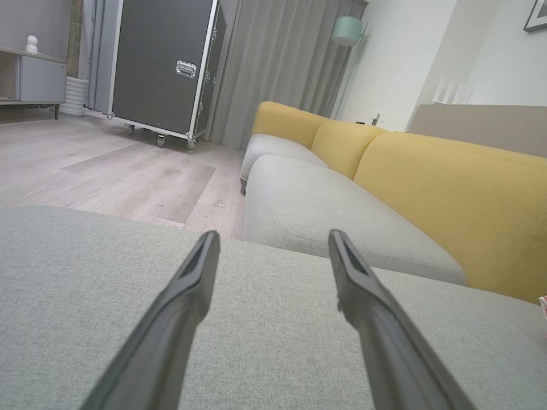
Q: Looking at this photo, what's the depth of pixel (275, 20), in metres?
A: Roughly 3.254m from the viewpoint.
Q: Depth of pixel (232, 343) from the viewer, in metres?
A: 0.231m or so.
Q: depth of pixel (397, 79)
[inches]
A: Approximately 84.4in.
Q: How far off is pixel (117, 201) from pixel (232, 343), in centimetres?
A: Around 125.4cm, point to point.
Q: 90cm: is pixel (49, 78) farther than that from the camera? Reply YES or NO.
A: YES
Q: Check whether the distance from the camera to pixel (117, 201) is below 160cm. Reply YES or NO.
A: YES
